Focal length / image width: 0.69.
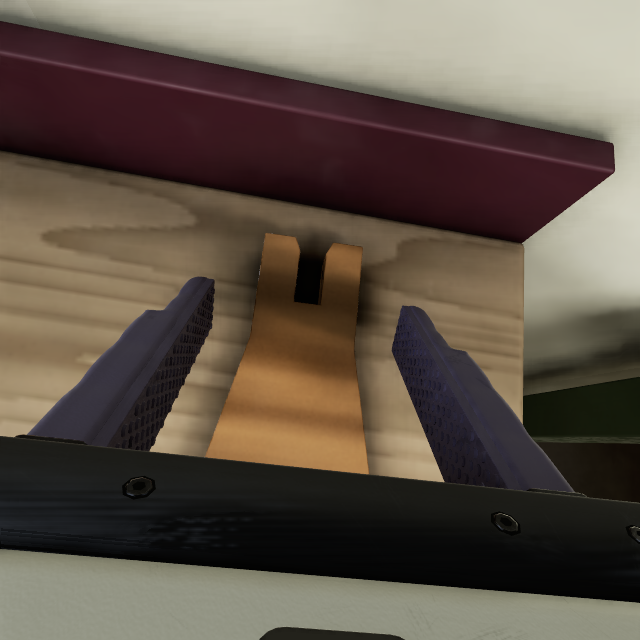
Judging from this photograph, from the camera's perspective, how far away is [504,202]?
0.226m

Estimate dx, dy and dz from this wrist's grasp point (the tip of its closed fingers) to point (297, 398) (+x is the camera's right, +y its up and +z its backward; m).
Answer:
(-0.004, -0.038, 0.003)

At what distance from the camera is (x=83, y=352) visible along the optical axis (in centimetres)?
21.6

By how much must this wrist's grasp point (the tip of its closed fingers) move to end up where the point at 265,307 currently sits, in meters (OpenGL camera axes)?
(-0.020, 0.004, -0.006)

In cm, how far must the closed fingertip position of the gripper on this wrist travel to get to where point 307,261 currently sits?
4.5

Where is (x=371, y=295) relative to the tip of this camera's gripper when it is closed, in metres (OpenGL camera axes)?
(0.034, 0.011, -0.033)

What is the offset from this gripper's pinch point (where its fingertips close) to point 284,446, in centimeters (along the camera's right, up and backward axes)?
(-0.9, -5.8, 0.9)

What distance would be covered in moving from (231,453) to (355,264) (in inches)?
4.23

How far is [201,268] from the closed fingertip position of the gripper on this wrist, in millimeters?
66

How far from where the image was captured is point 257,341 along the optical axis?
209mm

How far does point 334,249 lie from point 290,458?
103 millimetres

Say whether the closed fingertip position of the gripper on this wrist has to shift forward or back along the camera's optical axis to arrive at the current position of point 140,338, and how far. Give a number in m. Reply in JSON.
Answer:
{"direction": "back", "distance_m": 0.073}

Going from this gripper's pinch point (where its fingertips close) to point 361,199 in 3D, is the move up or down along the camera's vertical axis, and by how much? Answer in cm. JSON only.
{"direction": "up", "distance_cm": 6.3}

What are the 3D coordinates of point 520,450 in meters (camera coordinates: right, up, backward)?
(0.050, -0.032, -0.111)

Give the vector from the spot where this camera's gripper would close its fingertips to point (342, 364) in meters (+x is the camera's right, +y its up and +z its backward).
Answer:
(0.017, -0.023, -0.003)

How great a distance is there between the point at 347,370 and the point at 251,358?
0.045 meters

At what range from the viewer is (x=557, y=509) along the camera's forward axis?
0.256 feet

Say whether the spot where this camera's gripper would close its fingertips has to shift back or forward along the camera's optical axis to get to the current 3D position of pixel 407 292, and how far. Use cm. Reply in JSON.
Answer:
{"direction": "forward", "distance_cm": 3.6}

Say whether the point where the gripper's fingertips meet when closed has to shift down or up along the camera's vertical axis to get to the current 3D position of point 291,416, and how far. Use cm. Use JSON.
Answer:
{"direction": "down", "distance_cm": 4.6}

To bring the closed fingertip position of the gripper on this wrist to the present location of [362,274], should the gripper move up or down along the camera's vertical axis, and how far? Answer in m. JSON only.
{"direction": "up", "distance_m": 0.023}
